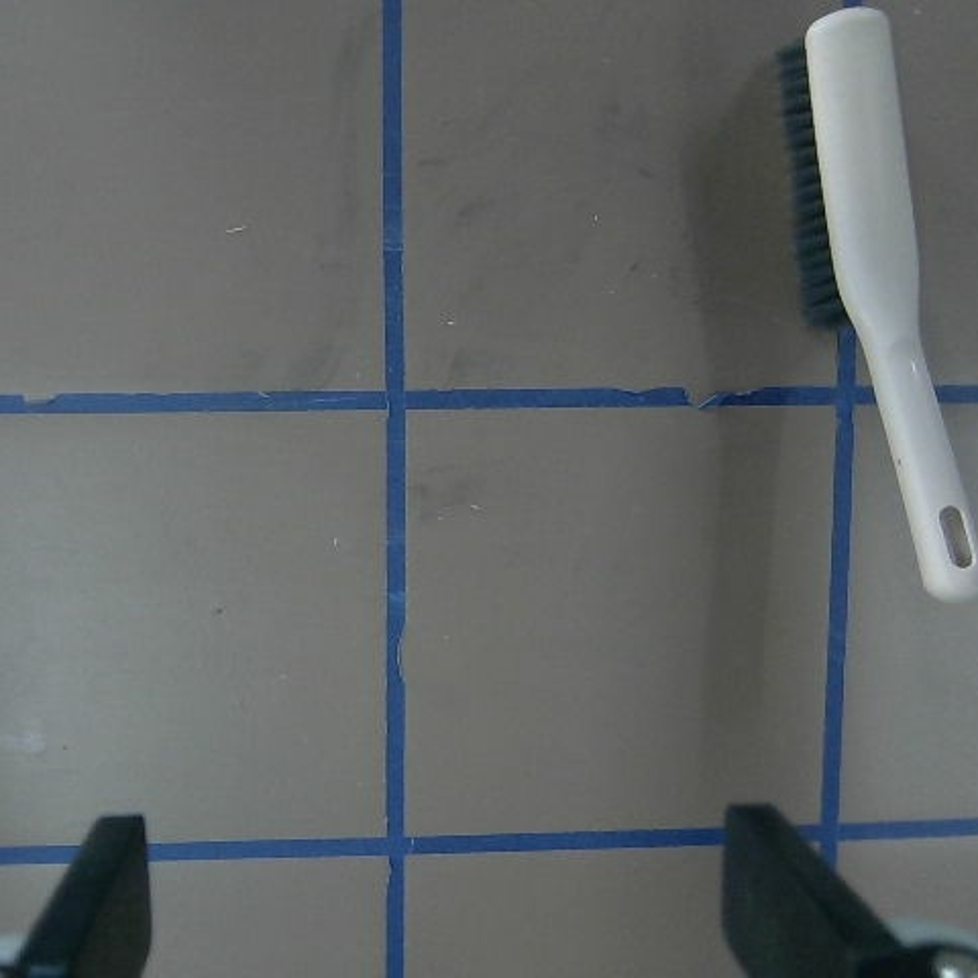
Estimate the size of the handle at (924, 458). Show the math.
Actual size ≈ 12.1 cm
Edges: (895, 341), (960, 600)
Size in pixels = sqrt((960 - 895)^2 + (600 - 341)^2) = 267 px
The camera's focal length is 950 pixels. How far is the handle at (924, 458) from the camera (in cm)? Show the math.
Distance from the camera = focal length * actual size / size in pixels = 950 * 12.1 / 267 = 43.1 cm
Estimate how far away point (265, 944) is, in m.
0.511
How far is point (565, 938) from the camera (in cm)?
51.7
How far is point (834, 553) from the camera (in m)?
0.504
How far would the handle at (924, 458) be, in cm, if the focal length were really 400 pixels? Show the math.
Distance from the camera = focal length * actual size / size in pixels = 400 * 12.1 / 267 = 18.1 cm
